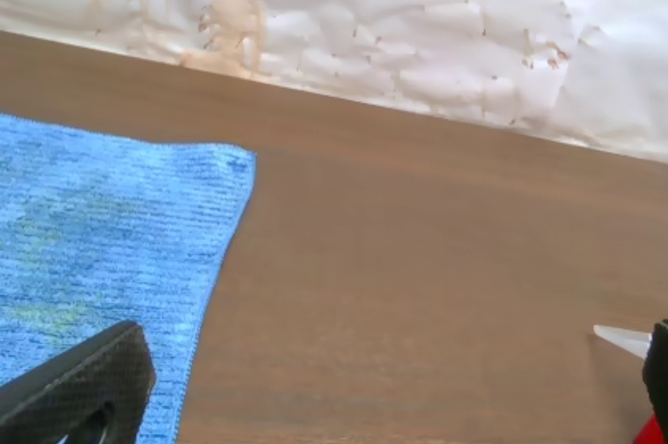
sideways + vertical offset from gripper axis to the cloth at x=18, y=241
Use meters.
Left 0.240 m, down 0.110 m

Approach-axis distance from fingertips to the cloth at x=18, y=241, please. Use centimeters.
17.5 cm

